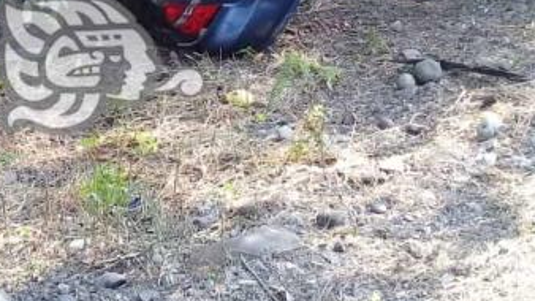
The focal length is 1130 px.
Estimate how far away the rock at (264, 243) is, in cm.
414.5
